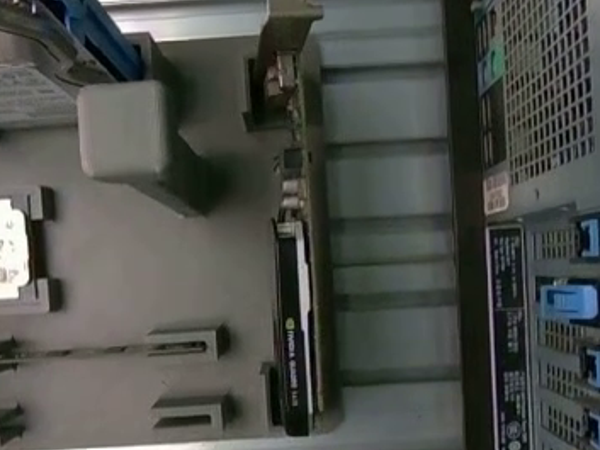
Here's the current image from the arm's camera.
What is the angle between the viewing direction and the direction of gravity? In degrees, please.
4°
